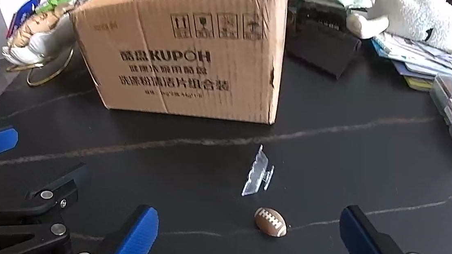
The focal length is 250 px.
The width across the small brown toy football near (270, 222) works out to 26 mm.
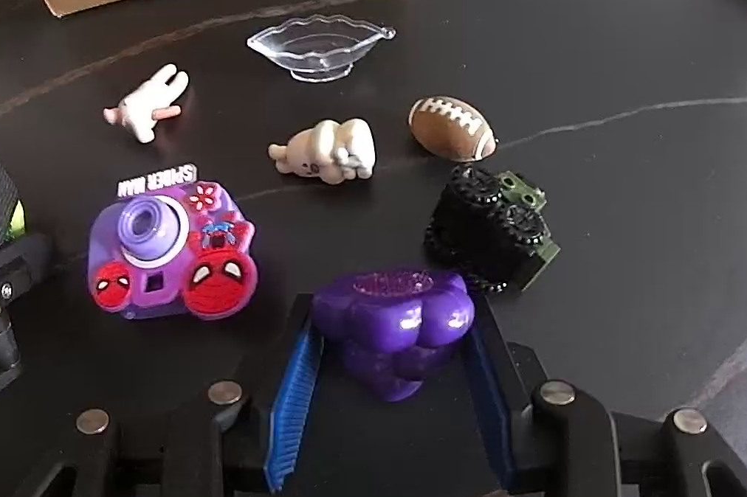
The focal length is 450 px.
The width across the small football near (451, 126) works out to 21 mm.
